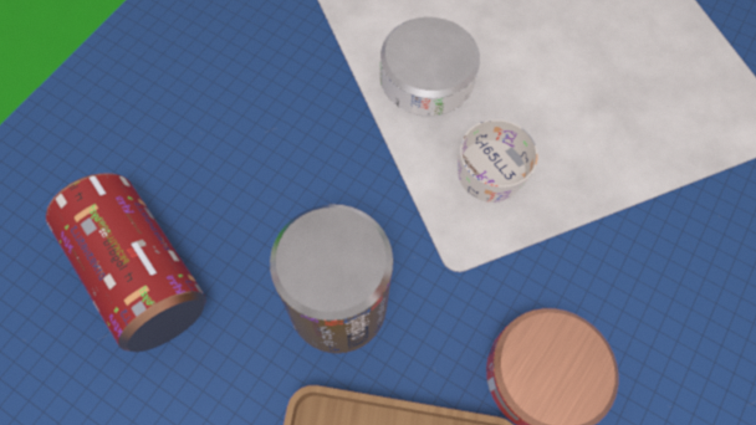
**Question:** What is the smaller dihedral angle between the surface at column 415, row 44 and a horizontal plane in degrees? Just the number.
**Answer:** 0

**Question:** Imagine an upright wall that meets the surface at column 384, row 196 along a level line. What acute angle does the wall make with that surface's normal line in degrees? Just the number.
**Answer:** 0

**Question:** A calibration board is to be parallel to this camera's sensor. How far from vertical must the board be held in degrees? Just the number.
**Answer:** 66

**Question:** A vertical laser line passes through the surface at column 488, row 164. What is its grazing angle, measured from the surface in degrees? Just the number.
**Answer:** 90

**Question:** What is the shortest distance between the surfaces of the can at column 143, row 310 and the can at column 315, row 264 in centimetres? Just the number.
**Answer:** 5.8

